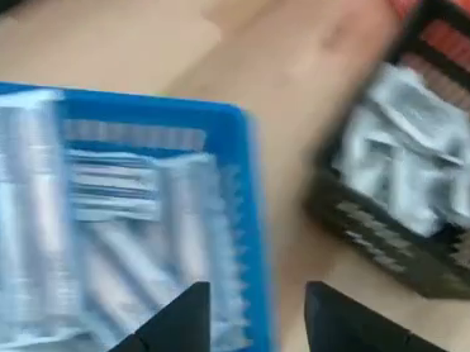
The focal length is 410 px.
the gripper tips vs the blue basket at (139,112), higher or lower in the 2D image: lower
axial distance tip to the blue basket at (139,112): 6.3 cm
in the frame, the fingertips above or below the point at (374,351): above
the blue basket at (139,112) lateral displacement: left: 4.2 cm
